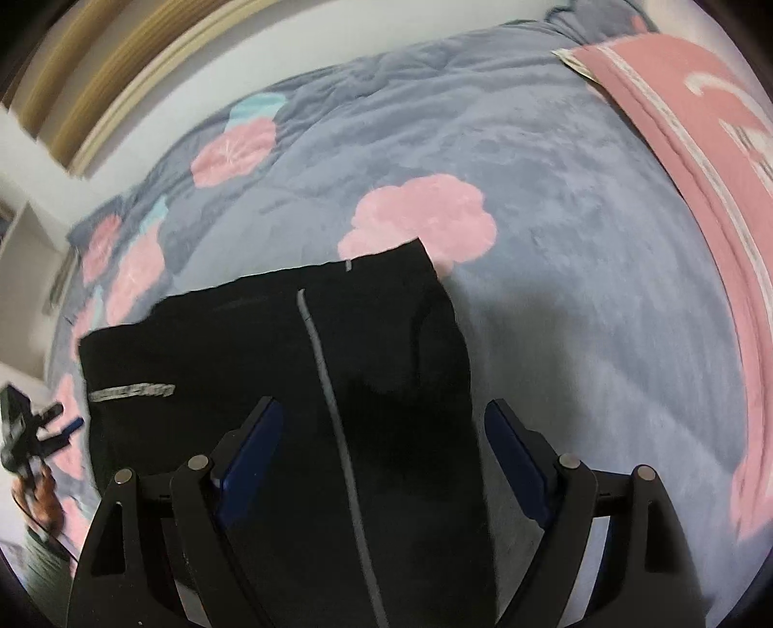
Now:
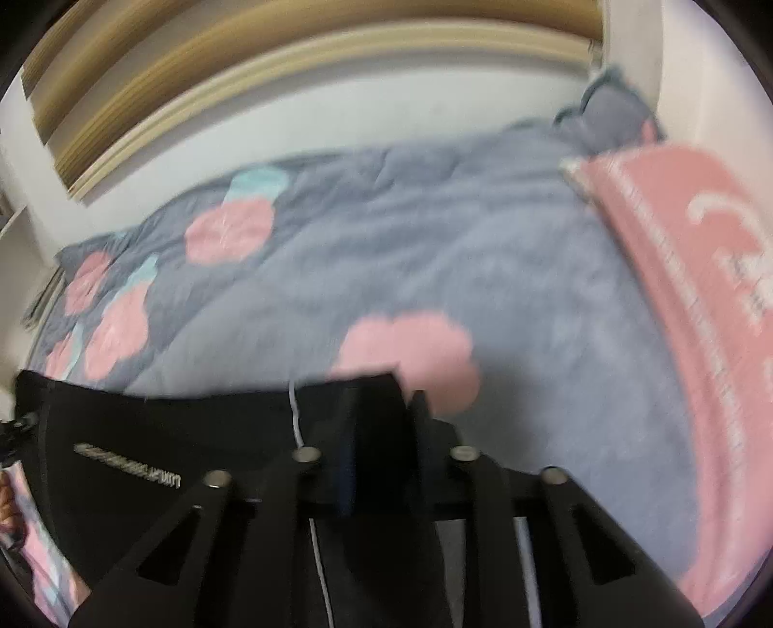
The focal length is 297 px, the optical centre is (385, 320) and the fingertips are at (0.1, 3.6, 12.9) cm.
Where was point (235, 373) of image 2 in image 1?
[250, 263]
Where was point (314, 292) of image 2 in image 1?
[321, 179]
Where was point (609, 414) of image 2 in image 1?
[638, 263]
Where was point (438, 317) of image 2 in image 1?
[447, 175]
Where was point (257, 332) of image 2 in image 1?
[269, 225]
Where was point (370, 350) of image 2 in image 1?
[381, 212]
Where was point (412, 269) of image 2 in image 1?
[416, 143]
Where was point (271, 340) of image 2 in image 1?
[283, 228]
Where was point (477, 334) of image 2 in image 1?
[488, 187]
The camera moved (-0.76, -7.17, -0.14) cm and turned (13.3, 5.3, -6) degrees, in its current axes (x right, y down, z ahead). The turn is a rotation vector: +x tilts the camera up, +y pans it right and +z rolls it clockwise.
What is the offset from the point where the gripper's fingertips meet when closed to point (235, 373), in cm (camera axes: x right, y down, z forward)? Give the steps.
In image 1: (250, 263)
Lens distortion: too large to triangulate
Estimated depth ~ 31.2 cm
Right of the camera ~ -17.7 cm
Down from the camera ~ 6.2 cm
Offset = (right, down, depth) - fingertips = (-17.7, 6.2, 31.2) - (0.1, 3.6, 12.9) = (-17.8, 2.6, 18.3) cm
Would the fingertips close on that exact spot? no
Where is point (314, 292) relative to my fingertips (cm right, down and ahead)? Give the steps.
In image 1: (321, 179)
Lens distortion: too large to triangulate
Estimated depth ~ 36.3 cm
Right of the camera ~ -9.0 cm
Down from the camera ~ -3.5 cm
Offset = (right, down, depth) - fingertips = (-9.0, -3.5, 36.3) - (0.1, 3.6, 12.9) = (-9.1, -7.1, 23.4) cm
Would the fingertips close on that exact spot? no
